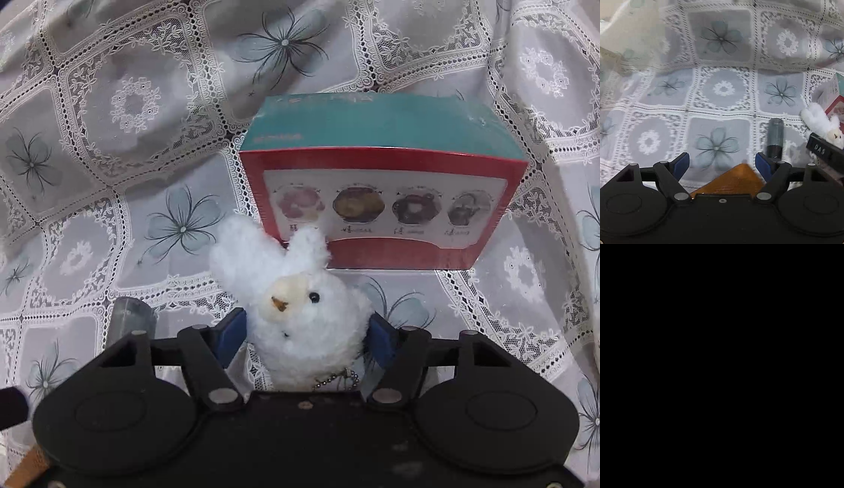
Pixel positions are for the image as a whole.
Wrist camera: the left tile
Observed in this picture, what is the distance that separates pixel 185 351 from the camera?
0.246 ft

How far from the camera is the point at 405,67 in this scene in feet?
0.531

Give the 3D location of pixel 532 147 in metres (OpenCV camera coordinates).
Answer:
(0.159, -0.071, 0.142)

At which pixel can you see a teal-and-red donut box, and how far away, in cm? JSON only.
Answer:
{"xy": [382, 188], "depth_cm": 12.5}

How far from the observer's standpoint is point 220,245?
15.9cm

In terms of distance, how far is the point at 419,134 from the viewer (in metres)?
0.113

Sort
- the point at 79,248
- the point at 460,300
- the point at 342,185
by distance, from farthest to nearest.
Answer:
the point at 79,248, the point at 460,300, the point at 342,185

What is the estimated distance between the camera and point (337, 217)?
14.5cm

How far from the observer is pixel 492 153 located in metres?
0.102

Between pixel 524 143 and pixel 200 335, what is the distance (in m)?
0.231

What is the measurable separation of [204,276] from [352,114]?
141mm

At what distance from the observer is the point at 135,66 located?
0.146 m

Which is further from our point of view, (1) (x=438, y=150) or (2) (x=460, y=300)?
(2) (x=460, y=300)

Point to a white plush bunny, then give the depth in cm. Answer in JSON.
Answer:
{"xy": [300, 316], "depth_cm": 10.9}

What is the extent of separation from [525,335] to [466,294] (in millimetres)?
51

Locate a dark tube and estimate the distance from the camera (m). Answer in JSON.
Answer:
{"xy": [130, 319], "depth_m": 0.140}

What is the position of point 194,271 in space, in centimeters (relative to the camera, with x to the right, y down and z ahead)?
(-8.2, 1.7, 19.0)

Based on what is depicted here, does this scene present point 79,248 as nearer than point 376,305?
No

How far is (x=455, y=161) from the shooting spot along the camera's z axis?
4.20 inches

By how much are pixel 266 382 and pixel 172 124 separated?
189mm
